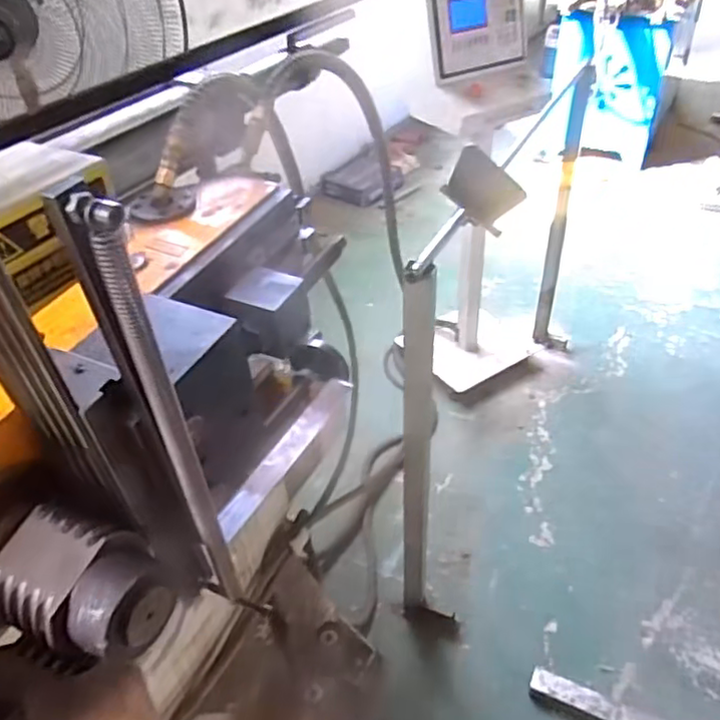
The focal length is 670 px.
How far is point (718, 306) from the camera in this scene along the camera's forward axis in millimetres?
2615

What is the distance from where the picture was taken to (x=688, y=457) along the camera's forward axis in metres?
1.988

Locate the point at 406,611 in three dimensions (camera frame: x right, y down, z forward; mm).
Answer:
(116, 624, 1638)

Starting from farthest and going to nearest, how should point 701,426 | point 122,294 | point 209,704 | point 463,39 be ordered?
point 701,426 → point 463,39 → point 209,704 → point 122,294

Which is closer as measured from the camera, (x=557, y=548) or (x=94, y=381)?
(x=94, y=381)

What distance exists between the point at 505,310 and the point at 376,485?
1.156m

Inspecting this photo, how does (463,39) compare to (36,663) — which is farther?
(463,39)

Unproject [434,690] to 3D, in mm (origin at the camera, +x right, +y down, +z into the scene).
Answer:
(168, 742, 1476)

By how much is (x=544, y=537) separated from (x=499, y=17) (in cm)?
137.2

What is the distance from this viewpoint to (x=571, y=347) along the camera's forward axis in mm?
2413

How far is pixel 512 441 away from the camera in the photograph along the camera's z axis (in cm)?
207.0

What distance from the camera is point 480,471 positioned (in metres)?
1.979

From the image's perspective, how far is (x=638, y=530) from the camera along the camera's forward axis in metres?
1.699

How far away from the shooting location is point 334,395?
1406 millimetres

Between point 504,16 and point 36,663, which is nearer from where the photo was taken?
point 36,663

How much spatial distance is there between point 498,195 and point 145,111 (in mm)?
592

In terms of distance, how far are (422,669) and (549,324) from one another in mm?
1322

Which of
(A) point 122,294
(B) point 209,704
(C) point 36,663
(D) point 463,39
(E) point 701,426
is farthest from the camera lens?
(E) point 701,426

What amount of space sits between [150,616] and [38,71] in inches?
57.91

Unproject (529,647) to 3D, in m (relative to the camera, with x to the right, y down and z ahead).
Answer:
(0.402, 0.679, 1.547)

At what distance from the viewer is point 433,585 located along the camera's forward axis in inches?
66.89

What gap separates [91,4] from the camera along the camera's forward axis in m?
1.501

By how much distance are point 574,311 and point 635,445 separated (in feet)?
2.583
